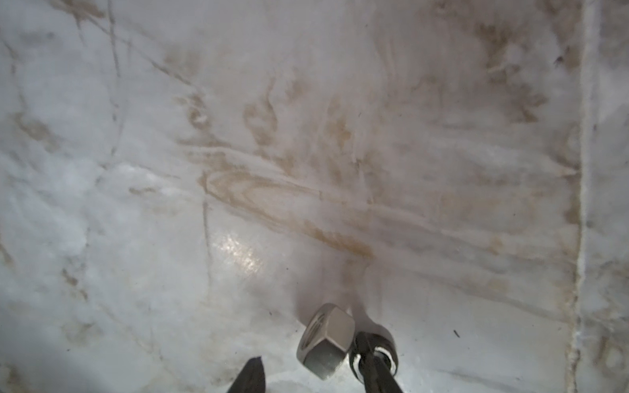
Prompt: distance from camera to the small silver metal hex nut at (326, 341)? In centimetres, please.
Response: 9.1cm.

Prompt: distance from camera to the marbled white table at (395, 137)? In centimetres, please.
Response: 10.6cm.

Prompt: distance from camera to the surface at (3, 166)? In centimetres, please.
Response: 11.9cm.

